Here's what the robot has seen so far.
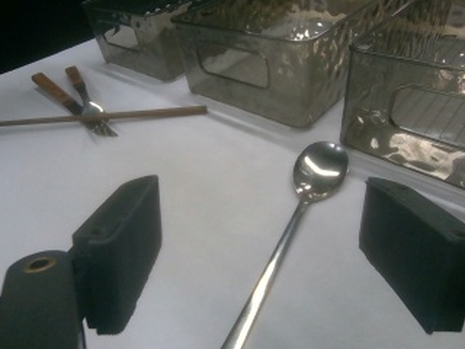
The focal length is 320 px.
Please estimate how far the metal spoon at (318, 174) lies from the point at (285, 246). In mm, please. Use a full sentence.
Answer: From the metal spoon at (318, 174) to the point at (285, 246) it is 63 mm.
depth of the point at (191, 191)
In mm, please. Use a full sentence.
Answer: In this image, the depth of the point at (191, 191) is roughly 234 mm.
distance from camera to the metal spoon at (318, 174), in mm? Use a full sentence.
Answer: The metal spoon at (318, 174) has a depth from the camera of 224 mm.
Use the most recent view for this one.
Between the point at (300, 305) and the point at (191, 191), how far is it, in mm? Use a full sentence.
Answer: Measured point to point, the point at (191, 191) and the point at (300, 305) are 112 mm apart.
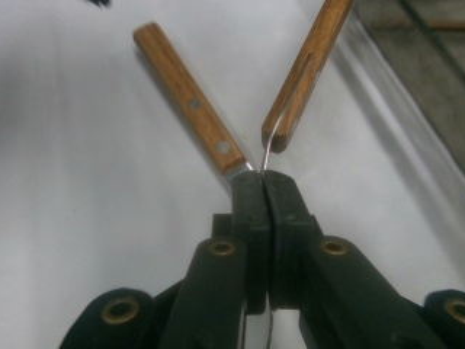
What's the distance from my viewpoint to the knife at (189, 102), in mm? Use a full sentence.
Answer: The camera is separated from the knife at (189, 102) by 152 mm.
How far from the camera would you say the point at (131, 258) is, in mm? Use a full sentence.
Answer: By my estimate, the point at (131, 258) is 132 mm from the camera.
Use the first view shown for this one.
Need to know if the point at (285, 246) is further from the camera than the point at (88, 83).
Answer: No
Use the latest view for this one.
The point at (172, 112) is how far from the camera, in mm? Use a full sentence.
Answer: The point at (172, 112) lies at roughly 161 mm from the camera.
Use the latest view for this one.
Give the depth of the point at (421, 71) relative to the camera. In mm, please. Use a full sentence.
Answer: The range from the camera to the point at (421, 71) is 139 mm.
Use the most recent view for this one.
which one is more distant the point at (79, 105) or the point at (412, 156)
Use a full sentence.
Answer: Between the point at (79, 105) and the point at (412, 156), the greater distance from the camera belongs to the point at (79, 105).
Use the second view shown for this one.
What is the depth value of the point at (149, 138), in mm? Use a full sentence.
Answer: By my estimate, the point at (149, 138) is 155 mm from the camera.
